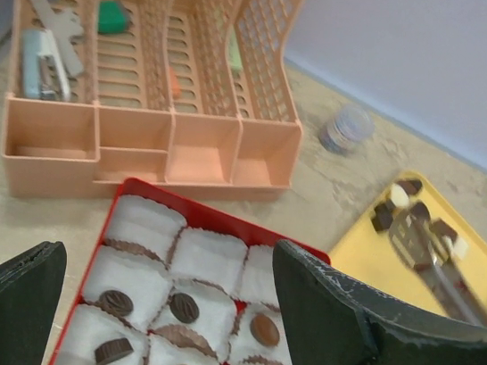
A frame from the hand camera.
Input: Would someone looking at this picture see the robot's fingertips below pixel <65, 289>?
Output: No
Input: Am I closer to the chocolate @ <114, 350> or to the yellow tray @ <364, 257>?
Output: The chocolate
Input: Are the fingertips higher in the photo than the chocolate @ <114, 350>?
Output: Yes
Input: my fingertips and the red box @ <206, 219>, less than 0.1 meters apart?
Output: No
